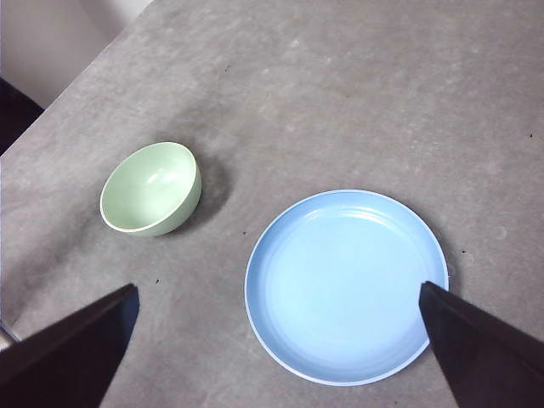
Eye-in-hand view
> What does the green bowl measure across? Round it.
13 cm
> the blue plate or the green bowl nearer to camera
The blue plate
